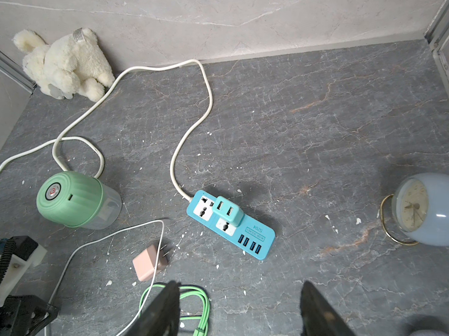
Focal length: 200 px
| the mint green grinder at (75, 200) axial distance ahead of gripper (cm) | 21.3 |
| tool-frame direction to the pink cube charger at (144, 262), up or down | down |
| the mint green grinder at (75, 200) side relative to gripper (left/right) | left |
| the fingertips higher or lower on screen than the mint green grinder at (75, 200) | lower |
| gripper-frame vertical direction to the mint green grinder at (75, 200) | down |
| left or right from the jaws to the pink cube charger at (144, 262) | left |
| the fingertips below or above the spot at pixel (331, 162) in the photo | below |
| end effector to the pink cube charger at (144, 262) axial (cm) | 18.4 |
